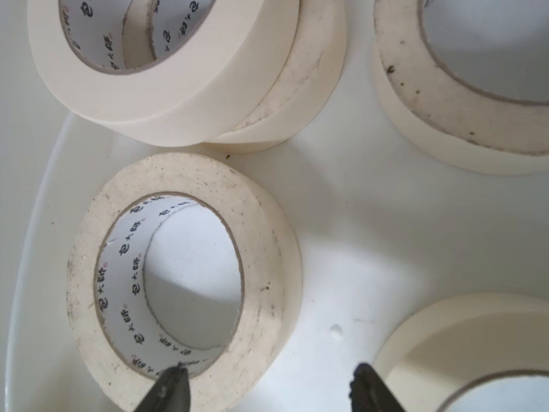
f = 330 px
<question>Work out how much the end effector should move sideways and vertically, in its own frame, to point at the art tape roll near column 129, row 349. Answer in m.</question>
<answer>left 0.068 meters, down 0.047 meters</answer>
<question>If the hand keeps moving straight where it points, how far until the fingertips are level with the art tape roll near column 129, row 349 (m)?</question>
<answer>0.051 meters</answer>
